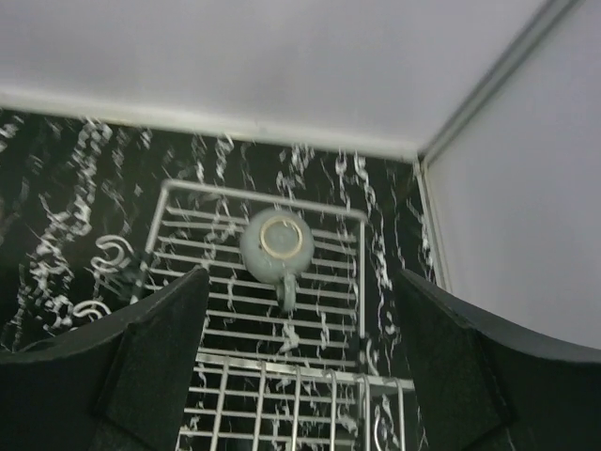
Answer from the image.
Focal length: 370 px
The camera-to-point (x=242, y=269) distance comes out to 22.3 in.
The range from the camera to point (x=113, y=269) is 20.6 in.
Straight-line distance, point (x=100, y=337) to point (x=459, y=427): 3.4 in.
